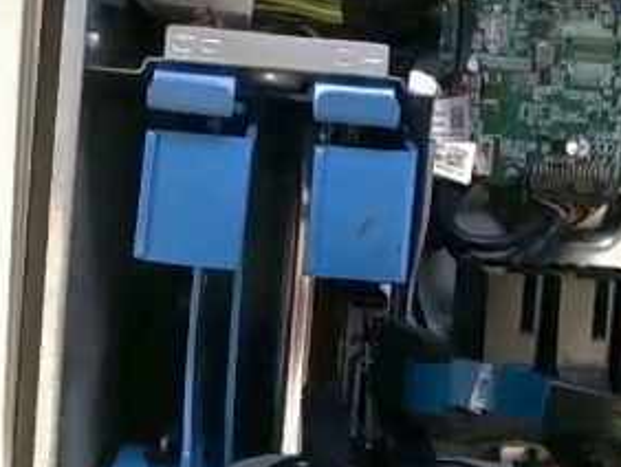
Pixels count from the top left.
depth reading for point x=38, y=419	6 inches
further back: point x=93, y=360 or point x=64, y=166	Point x=93, y=360
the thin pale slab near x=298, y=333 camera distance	7 inches
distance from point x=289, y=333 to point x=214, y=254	1 inch
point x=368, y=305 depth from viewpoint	7 inches
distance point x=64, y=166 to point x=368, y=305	3 inches
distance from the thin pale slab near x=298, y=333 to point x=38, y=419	2 inches
